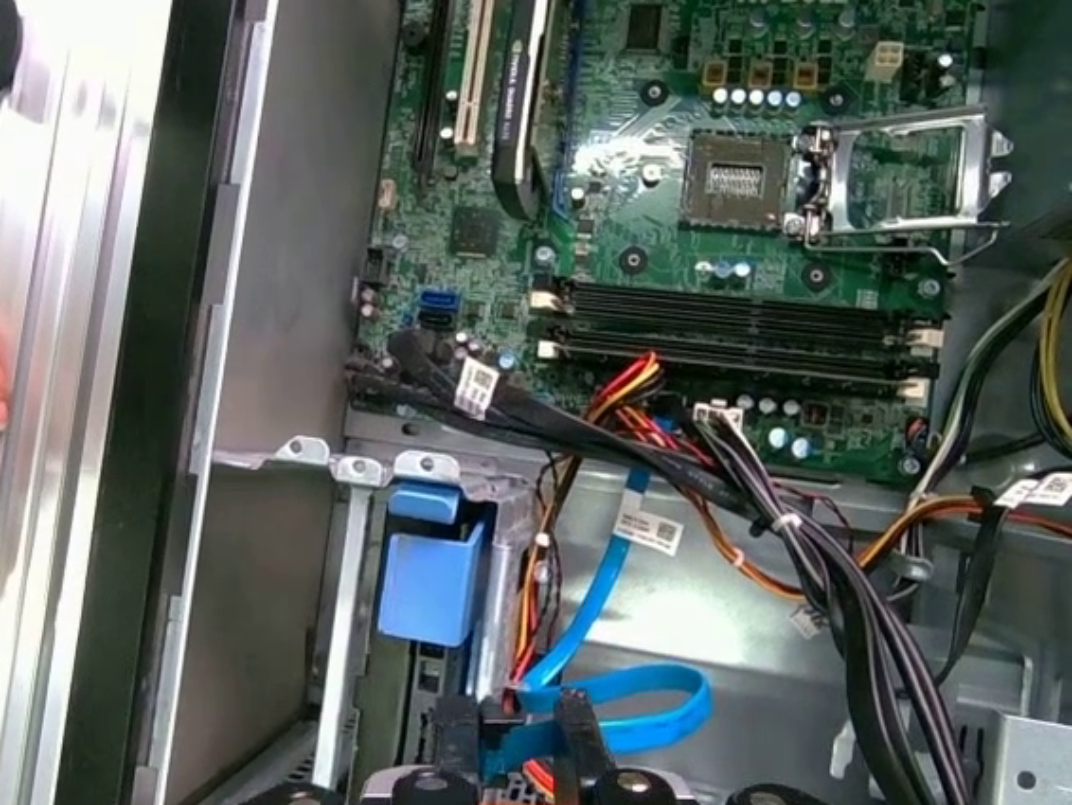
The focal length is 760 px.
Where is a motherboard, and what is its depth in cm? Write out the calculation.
Location: (614, 186)
Edge pixels: (385, 135), (948, 225)
Size in pixels = sqrt((948 - 385)^2 + (225 - 135)^2) = 570 px
Actual size ≈ 23.8 cm
Depth = focal length * actual size / size in pixels = 760 * 23.8 / 570 = 31.7 cm
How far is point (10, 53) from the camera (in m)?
0.410
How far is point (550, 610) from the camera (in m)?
0.317
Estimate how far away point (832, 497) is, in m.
0.309
